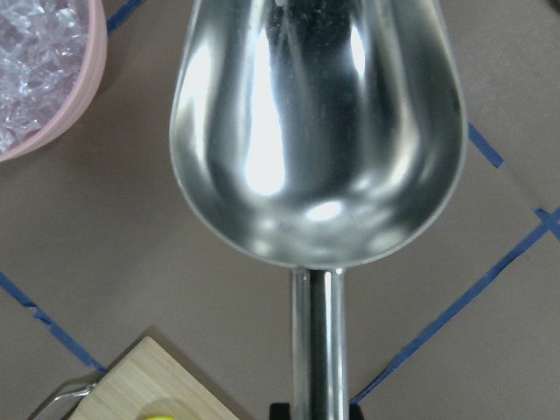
Seen from the camera, point (197, 248) lies at a depth of 36.8 cm.
Seen from the camera, point (290, 92) lies at a depth of 14.7 cm.
Seen from the camera, point (249, 91) lies at a depth of 14.8 cm.
Seen from the camera, point (332, 80) lies at a depth of 15.0 cm.
Seen from the camera, point (515, 55) lies at a depth of 35.9 cm.
